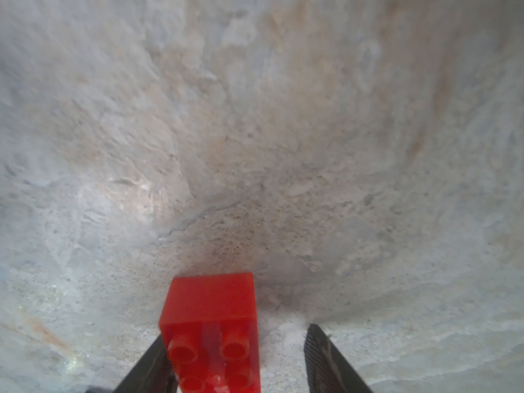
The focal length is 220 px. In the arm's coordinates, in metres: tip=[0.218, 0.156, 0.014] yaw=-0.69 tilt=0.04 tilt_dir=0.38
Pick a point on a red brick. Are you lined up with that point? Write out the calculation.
Red brick: pixel (211, 327)
Spot straight below the gripper: (243, 333)
Gap right in the image ≈ -0.011 m
Gap up in the image ≈ 0.021 m
Image right, in the arm's axes = (cos(yaw), sin(yaw)) = (cos(-0.69), sin(-0.69)) = (0.771, -0.637)
Image up, in the arm's axes = (-sin(yaw), cos(yaw)) = (0.637, 0.771)
Move = gap right × image right + gap up × image up = -0.011 × (0.771, -0.637) + 0.021 × (0.637, 0.771) = (0.005, 0.023) m
Target = tip + move = (0.218, 0.156) + (0.005, 0.023) = (0.223, 0.179) m
Length of the move = √(0.005² + 0.023²) = 0.024 m
Lined up (within 0.02 m)? 0.024 ≥ 0.02, so no
